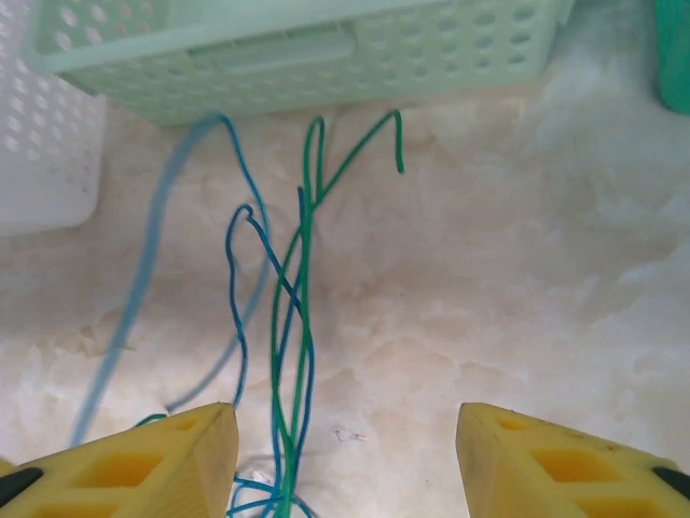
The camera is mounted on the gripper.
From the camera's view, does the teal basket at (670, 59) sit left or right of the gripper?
Right

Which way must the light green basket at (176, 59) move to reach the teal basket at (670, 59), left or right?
Right

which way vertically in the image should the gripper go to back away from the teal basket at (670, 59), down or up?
Down

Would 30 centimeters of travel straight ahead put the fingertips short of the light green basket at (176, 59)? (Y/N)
N

